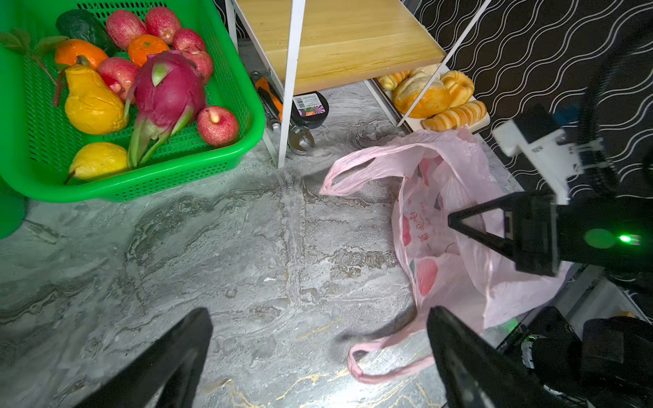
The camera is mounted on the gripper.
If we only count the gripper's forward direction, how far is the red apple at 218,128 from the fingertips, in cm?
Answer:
28.3 centimeters
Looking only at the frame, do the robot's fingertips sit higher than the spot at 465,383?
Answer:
Yes
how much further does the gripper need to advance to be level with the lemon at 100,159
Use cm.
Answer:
21.0 centimeters
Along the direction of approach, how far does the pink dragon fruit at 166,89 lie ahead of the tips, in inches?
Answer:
10.9 inches
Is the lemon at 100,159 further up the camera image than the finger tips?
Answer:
Yes
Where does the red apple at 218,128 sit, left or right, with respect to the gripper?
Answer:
Left
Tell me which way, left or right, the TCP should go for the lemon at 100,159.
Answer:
Left
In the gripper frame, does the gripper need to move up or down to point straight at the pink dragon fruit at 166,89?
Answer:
Up
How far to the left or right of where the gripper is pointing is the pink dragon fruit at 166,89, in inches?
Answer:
Left: 8.1 inches
